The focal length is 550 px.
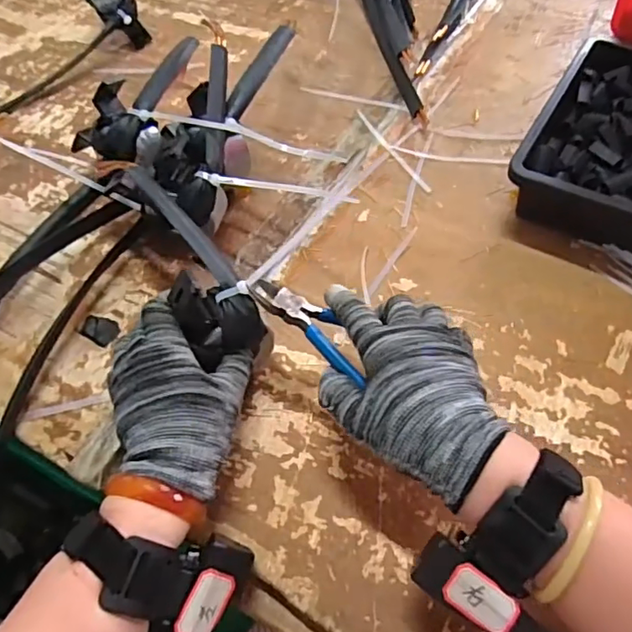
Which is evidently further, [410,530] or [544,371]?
[544,371]

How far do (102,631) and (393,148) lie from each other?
46.9cm

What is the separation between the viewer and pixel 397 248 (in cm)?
49.4

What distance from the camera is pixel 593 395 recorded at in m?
0.398

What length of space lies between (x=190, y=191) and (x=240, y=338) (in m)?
0.145

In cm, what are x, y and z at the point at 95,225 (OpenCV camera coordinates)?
(-20.5, -8.7, 52.9)

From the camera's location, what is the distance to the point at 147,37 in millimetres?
709

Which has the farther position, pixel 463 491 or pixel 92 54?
pixel 92 54

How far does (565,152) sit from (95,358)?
1.486 ft

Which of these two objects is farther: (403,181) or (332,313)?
(403,181)

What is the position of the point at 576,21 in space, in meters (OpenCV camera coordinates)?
(0.340, -0.385, 0.665)

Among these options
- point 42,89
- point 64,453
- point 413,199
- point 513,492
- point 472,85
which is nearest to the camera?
point 513,492

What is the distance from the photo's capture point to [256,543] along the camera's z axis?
0.373 metres

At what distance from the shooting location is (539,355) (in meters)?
0.422

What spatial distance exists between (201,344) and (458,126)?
14.87 inches

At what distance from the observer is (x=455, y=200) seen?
0.517 metres

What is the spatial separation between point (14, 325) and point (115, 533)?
9.65 inches

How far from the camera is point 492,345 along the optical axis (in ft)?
1.410

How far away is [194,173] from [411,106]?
10.60 inches

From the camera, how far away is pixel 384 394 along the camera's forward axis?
32.2 centimetres

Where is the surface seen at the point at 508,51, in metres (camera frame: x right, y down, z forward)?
(0.239, -0.329, 0.642)

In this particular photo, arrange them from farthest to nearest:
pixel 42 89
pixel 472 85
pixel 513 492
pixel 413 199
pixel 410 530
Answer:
pixel 42 89
pixel 472 85
pixel 413 199
pixel 410 530
pixel 513 492

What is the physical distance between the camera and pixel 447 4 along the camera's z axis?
71.2 centimetres
